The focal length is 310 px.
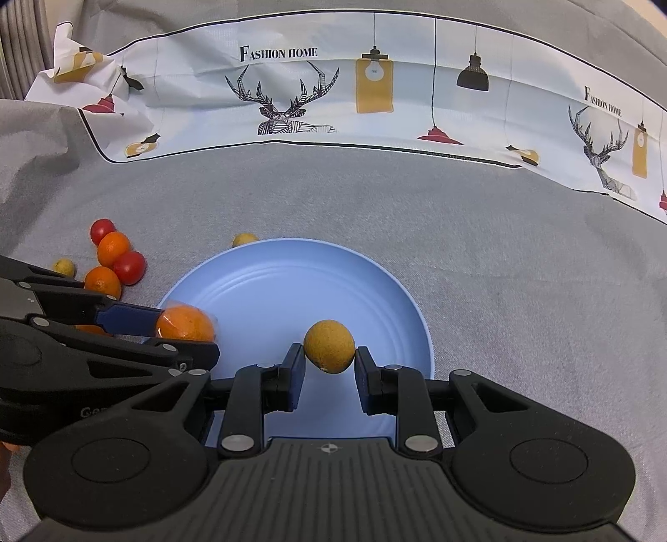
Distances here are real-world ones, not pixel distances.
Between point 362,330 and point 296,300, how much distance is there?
56mm

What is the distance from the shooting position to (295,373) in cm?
10.8

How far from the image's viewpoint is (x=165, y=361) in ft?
0.387

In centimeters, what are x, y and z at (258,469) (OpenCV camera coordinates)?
(-1.4, 3.5, 4.9)

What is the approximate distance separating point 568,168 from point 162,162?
66.8 centimetres

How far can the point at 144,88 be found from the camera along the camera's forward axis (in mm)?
409

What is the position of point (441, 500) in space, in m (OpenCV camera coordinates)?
(0.019, 0.037, 0.041)

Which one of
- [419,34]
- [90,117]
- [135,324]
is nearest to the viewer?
[135,324]

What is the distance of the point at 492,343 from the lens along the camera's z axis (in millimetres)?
217

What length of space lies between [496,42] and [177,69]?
550 mm

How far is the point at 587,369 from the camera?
0.192m

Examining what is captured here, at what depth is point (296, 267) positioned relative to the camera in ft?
0.835

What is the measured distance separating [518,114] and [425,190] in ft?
1.013

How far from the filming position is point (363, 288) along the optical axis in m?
0.239

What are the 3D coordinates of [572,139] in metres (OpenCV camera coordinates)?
(0.467, -0.275, 0.422)

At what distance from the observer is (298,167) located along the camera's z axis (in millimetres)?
365

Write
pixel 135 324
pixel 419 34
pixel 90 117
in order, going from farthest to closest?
pixel 419 34
pixel 90 117
pixel 135 324

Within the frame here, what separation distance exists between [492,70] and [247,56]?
41.3 centimetres

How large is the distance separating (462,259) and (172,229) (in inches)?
11.68

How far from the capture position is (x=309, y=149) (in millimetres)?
390

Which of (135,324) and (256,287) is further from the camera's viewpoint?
(256,287)

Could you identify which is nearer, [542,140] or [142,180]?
[142,180]

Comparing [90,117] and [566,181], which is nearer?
[90,117]
